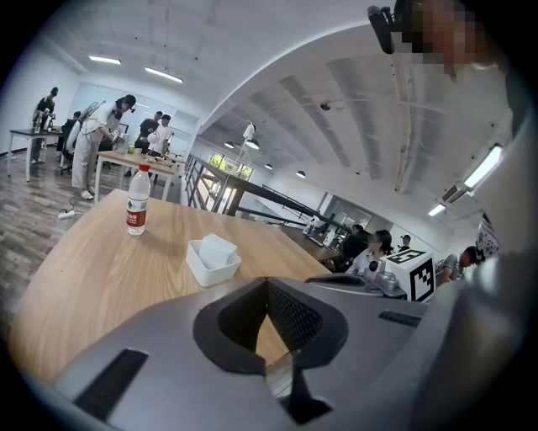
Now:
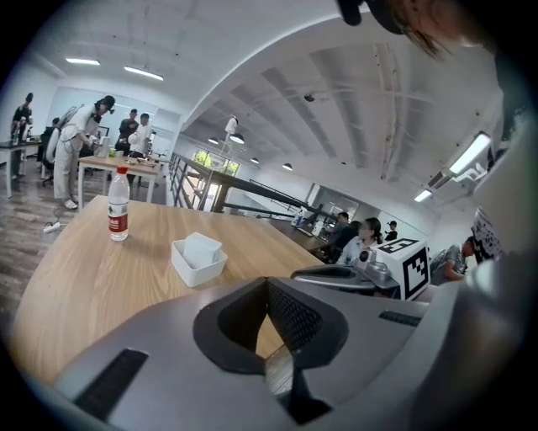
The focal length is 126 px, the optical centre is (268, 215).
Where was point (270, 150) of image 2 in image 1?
[284, 157]
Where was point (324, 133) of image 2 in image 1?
[339, 142]
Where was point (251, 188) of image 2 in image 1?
[264, 193]
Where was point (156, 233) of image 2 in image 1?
[172, 231]
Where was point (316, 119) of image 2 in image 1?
[331, 128]
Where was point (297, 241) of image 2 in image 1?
[307, 249]
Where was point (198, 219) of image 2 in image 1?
[213, 220]
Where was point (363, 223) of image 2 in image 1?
[373, 235]
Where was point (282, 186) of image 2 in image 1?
[295, 193]
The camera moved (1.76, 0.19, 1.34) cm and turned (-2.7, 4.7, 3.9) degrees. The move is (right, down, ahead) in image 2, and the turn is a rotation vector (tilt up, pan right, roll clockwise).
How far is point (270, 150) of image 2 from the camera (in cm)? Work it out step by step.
Same point in image 1: (284, 157)
Lens distortion: small
Corrected for the turn = (284, 157) rotated by (2.7, -4.7, -3.9) degrees = (270, 149)
Disparity in y = 149 - 150 = -1 px, too small to triangulate
Depth by eye ≈ 592.3 cm
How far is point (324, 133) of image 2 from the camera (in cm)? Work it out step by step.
Same point in image 1: (339, 142)
Lens distortion: too large to triangulate
Depth by eye ≈ 355.3 cm
